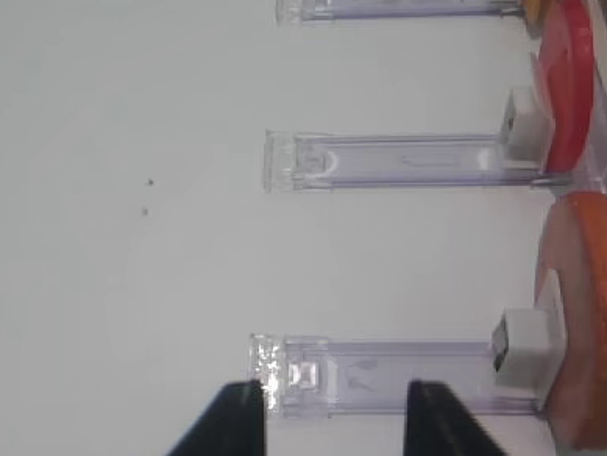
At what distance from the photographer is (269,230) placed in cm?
38.7

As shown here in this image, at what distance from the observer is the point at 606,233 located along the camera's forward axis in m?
0.257

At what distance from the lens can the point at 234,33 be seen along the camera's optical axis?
480mm

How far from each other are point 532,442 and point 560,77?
0.163 meters

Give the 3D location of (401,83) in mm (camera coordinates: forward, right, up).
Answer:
(444, 57, 84)

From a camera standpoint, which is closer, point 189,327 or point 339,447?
point 339,447

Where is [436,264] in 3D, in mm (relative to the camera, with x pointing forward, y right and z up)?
(368, 64, -18)

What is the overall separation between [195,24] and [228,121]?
8.9 centimetres

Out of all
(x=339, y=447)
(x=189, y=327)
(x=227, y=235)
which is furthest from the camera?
(x=227, y=235)

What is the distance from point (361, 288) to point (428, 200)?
63mm

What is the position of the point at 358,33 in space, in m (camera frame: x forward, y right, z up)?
(0.472, 0.034, 0.120)

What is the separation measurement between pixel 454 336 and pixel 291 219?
103 mm

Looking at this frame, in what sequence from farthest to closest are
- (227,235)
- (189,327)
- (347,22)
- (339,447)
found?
1. (347,22)
2. (227,235)
3. (189,327)
4. (339,447)

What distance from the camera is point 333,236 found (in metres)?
0.382

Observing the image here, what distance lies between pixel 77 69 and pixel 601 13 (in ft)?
1.047

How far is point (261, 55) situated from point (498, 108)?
14.5 centimetres

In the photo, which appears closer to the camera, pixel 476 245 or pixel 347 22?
pixel 476 245

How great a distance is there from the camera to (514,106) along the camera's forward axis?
1.218 ft

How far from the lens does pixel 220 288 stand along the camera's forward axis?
36.9cm

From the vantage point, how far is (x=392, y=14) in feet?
1.575

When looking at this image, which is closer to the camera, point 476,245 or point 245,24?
point 476,245

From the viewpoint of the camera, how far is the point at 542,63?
1.236 feet

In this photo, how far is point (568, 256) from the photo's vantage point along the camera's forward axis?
277mm
